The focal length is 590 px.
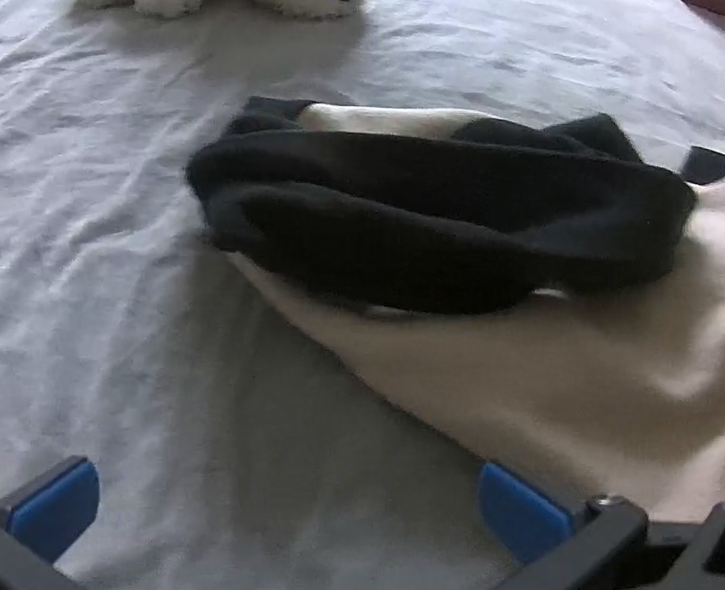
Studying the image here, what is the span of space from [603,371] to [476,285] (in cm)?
5.6

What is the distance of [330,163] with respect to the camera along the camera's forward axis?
229 millimetres

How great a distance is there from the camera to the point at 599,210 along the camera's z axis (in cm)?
22.3

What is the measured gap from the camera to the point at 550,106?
39.8cm

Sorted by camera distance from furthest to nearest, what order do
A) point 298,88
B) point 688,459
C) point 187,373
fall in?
point 298,88, point 187,373, point 688,459

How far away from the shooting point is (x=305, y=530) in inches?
7.16

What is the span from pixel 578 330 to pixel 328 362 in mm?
96

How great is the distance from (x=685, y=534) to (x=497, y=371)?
4.63 inches

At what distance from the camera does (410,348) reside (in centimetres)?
21.4

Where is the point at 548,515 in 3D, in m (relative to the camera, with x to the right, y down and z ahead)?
(0.037, 0.042, 0.107)

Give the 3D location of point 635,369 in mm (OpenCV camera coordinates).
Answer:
(100, 26, 200)

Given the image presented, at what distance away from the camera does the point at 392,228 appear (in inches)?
8.19

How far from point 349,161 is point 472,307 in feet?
0.241

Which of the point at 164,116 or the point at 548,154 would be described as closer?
the point at 548,154

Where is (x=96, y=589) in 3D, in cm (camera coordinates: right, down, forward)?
(-8.1, 9.2, 15.6)

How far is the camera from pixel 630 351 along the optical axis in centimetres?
20.7

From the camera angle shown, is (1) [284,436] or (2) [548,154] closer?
(1) [284,436]

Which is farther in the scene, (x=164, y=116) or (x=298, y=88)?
(x=298, y=88)

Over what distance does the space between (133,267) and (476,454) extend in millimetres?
164

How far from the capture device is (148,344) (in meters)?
0.223

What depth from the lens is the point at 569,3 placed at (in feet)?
1.916

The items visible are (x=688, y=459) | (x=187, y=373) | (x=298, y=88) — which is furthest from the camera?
(x=298, y=88)

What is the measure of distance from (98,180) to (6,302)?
0.297ft
